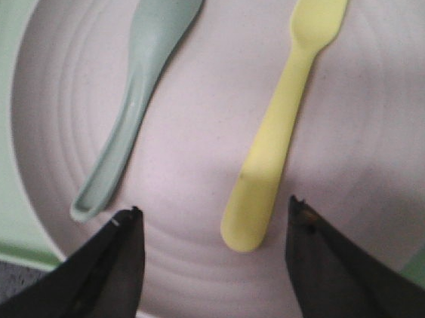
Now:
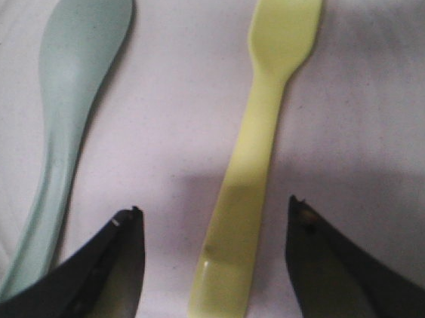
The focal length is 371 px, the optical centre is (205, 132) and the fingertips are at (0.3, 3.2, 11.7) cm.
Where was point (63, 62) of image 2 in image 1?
[149, 26]
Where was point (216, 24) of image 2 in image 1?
[265, 11]
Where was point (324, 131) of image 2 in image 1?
[340, 98]
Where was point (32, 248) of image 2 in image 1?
[106, 167]
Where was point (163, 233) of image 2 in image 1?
[207, 166]
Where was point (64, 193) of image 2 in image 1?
[135, 127]
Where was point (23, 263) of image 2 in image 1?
[97, 178]
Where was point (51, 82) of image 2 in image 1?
[138, 41]
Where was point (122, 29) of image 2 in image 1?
[195, 9]
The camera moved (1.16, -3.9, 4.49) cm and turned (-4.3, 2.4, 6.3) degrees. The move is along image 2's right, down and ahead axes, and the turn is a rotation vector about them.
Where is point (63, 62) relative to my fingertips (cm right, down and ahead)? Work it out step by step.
Same point in image 1: (149, 26)
Lens distortion: small
Corrected for the turn = (149, 26) rotated by (4.3, -2.4, -6.3) degrees = (118, 2)
Shift in y = 2 - 62 = -60 px
Pixels from centre = 2 - 132 = -130 px
Depth = (focal length · move down - pixels from centre · move ahead) / shift = (371 · (-3.9) - (-130) · 4.49) / (-60) = (-1446.9 - (-583.7)) / (-60) = -863.2 / (-60) = 14.4 cm
Right of the camera = (x - centre x) · depth / focal length = (63 - 205) · 14.4 / 371 = -5.5 cm
Down from the camera = (y - centre y) · depth / focal length = (62 - 132) · 14.4 / 371 = -2.7 cm
From the fingertips = (right, down, depth) - fingertips = (-5.5, -2.7, 14.4) - (0.3, 3.2, 11.7) = (-5.8, -5.9, 2.7) cm
Between the fingers? no
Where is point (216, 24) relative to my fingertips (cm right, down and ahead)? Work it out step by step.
Same point in image 1: (265, 11)
Lens distortion: small
Corrected for the turn = (265, 11) rotated by (4.3, -2.4, -6.3) degrees = (235, -25)
Shift in y = -25 - 24 = -49 px
Pixels from centre = -25 - 132 = -157 px
Depth = (focal length · move down - pixels from centre · move ahead) / shift = (371 · (-3.9) - (-157) · 4.49) / (-49) = (-1446.9 - (-704.93)) / (-49) = -741.97 / (-49) = 15.1 cm
Right of the camera = (x - centre x) · depth / focal length = (216 - 205) · 15.1 / 371 = 0.4 cm
Down from the camera = (y - centre y) · depth / focal length = (24 - 132) · 15.1 / 371 = -4.4 cm
From the fingertips = (right, down, depth) - fingertips = (0.4, -4.4, 15.1) - (0.3, 3.2, 11.7) = (0.1, -7.6, 3.4) cm
Between the fingers? no
